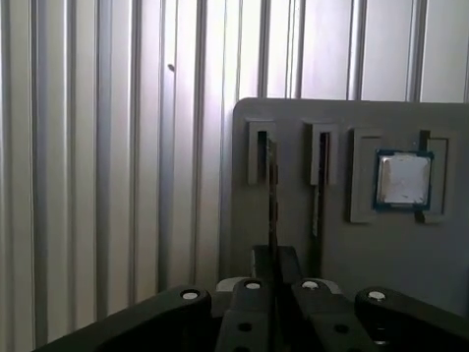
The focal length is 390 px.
> Please work out how wide the square silver processor is.
a: 18 millimeters
b: 6 millimeters
c: 11 millimeters
d: 32 millimeters
d
